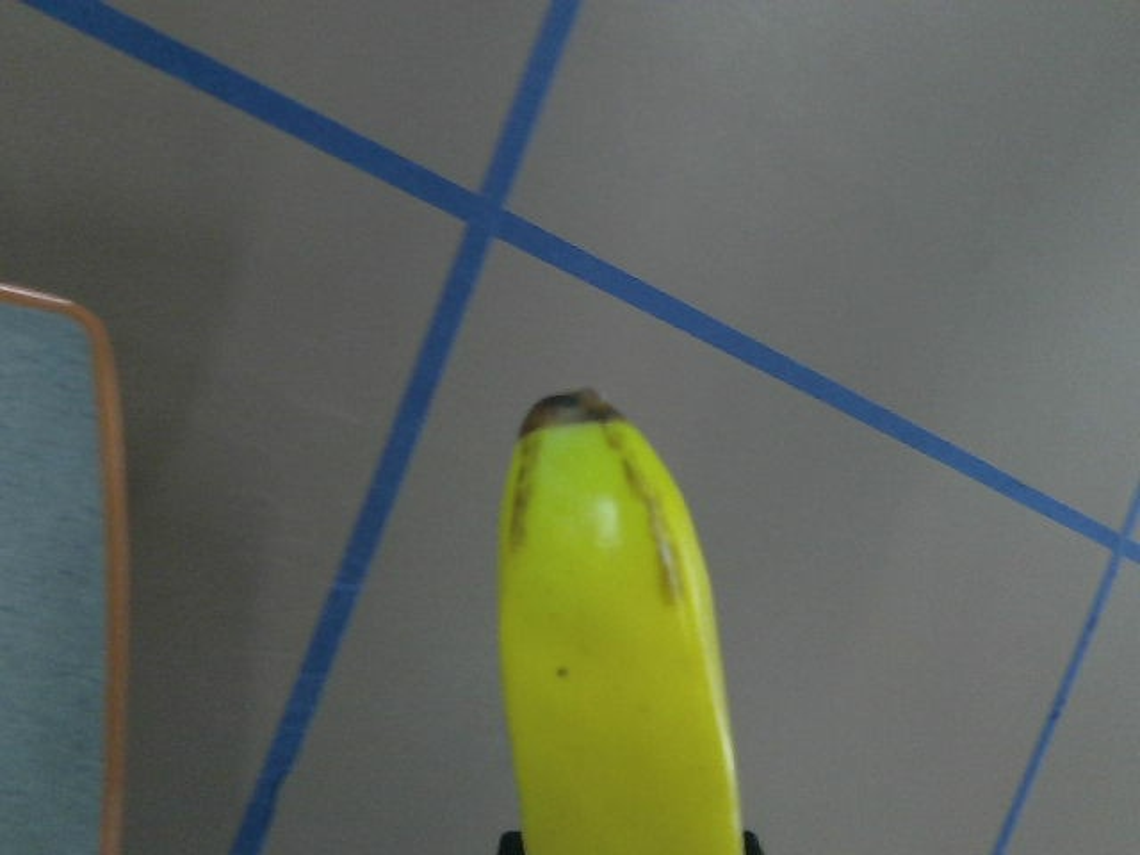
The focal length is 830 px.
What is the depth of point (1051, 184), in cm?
36.6
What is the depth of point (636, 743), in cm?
13.1
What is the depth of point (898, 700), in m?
0.380
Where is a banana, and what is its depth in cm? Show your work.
Position in the image: (608, 622)
Opposite edges: (501, 641), (713, 616)
Size in pixels = √((713 − 501)² + (641 − 616)²) = 213 px
Actual size ≈ 3.7 cm
Distance from the camera = focal length × actual size / size in pixels = 830 × 3.7 / 213 = 14.4 cm
